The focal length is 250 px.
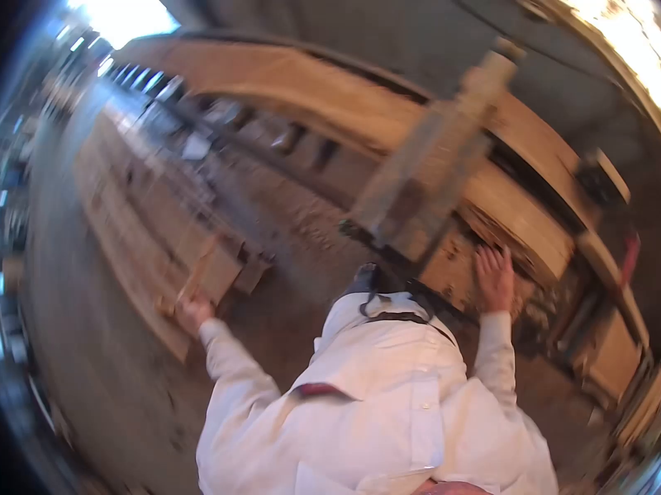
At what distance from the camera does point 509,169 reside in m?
0.512

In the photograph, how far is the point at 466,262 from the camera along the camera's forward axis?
57.3 cm

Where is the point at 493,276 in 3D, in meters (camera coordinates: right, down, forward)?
(0.373, 0.065, 0.494)

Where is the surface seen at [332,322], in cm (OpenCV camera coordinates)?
(0.4, 18.7, 61.8)

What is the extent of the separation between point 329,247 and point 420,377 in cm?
131.4

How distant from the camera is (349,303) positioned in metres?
0.649

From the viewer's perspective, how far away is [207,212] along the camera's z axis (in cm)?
141.4

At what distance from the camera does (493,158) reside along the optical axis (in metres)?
0.509

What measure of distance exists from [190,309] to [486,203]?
86.8 centimetres

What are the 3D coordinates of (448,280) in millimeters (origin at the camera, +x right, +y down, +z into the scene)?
(298, 83, 591)

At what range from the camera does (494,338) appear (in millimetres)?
425

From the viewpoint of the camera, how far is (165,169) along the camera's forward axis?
1.460 metres

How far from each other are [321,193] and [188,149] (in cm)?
171.8

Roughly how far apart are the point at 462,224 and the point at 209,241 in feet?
4.076

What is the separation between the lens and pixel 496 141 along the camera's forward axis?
0.509 m

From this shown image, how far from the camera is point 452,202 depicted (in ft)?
1.709
